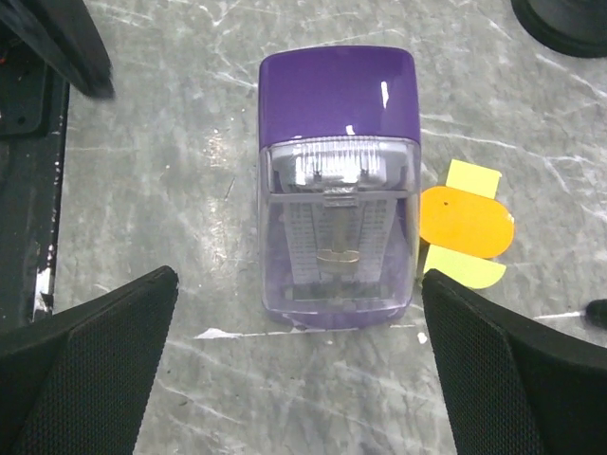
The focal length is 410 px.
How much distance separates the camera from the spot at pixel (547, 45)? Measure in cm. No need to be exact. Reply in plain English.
31 centimeters from the camera.
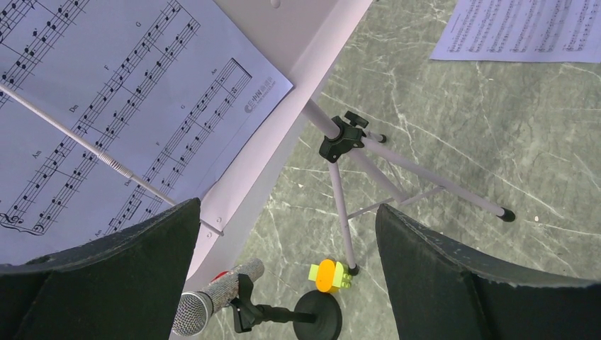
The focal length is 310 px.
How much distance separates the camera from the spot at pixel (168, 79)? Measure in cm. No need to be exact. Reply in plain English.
20 centimeters from the camera.
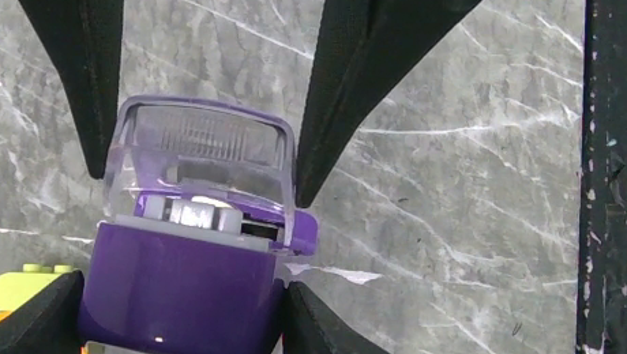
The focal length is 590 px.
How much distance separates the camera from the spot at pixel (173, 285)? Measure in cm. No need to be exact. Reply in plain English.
11 centimeters from the camera.
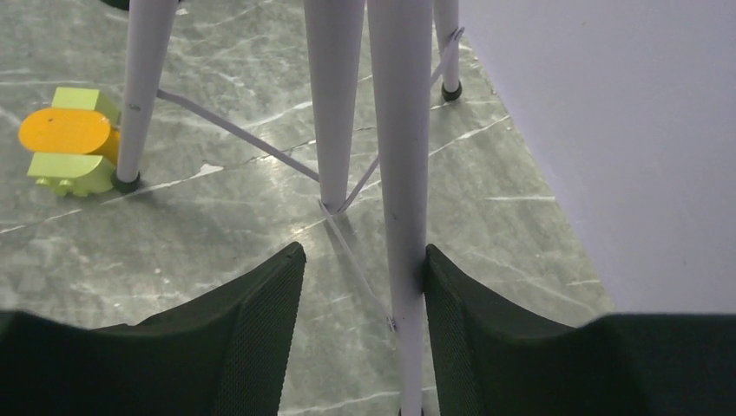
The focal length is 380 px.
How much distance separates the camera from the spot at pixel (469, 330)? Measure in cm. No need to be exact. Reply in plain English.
8 centimeters from the camera.
